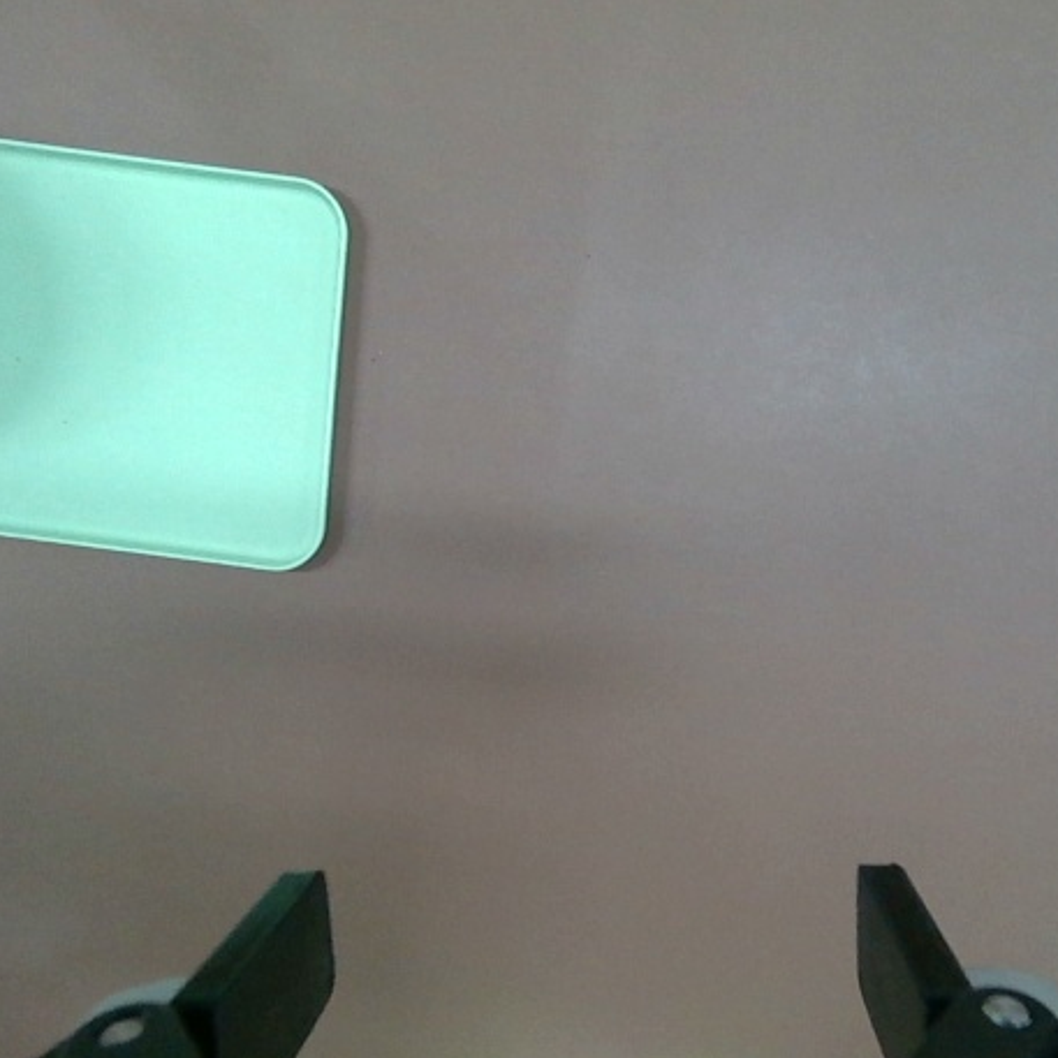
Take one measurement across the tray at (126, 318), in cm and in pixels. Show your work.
True size: about 27.0 cm
Edge pixels: (88, 546), (138, 158)
Apparent size = sqrt((138 - 88)^2 + (546 - 158)^2) = 391 px
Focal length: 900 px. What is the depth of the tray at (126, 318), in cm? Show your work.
Distance = focal length * true size / apparent size = 900 * 27.0 / 391 = 62.1 cm
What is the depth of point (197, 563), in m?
0.638
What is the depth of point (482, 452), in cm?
62.3
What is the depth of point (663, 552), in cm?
63.0
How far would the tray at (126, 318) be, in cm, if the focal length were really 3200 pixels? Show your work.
Distance = focal length * true size / apparent size = 3200 * 27.0 / 391 = 221.0 cm
